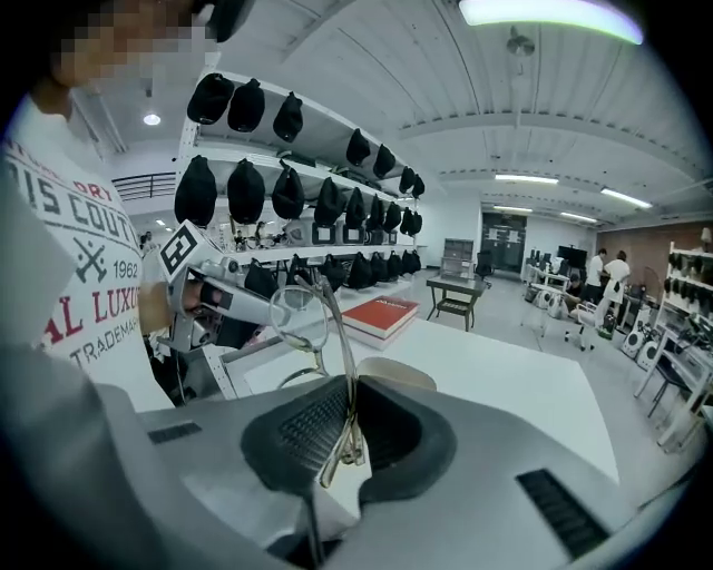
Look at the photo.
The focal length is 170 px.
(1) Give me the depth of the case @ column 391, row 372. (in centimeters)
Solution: 31.6 centimeters or so.
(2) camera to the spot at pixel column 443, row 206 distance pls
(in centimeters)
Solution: 425.5 centimeters from the camera.
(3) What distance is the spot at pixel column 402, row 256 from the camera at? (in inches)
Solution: It's 63.5 inches away.
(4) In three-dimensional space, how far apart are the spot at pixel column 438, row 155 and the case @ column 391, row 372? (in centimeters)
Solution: Roughly 389.2 centimeters in a straight line.
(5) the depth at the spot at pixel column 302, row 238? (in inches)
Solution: 38.4 inches or so.
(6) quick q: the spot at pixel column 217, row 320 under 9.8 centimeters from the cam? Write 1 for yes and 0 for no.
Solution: 0
